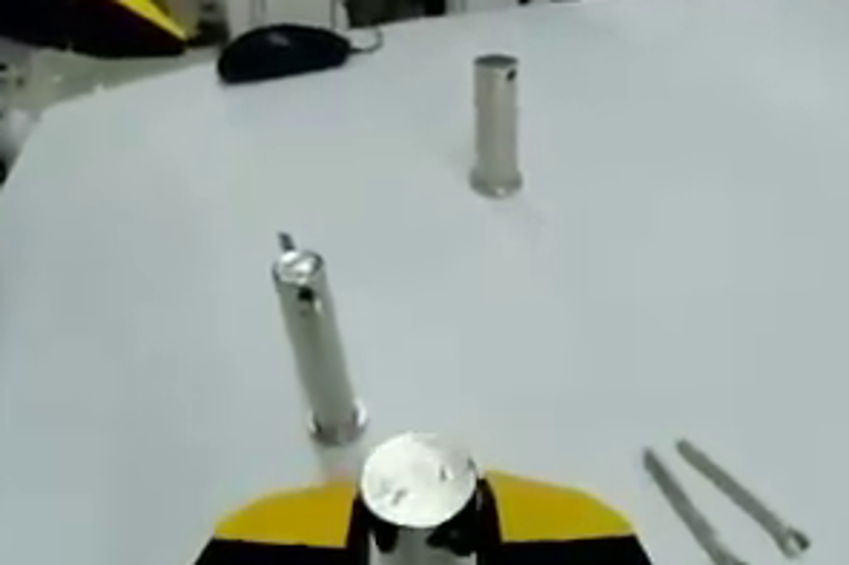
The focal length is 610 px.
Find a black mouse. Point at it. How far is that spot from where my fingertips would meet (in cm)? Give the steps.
Where the fingertips would meet: at (424, 490), depth ≈ 12.5 cm
Black mouse: at (282, 50), depth ≈ 46.0 cm
Ahead = object depth − fingertip depth = 46.0 − 12.5 = 33.5 cm
Right of the fingertips ≈ -10.1 cm
Down from the fingertips ≈ -18.9 cm
Distance = √(ahead² + right² + down²) = √(33.5² + (-10.1)² + (-18.9)²) = 39.8 cm
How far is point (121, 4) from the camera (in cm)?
18.2
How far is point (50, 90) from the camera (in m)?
2.986
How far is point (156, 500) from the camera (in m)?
0.156
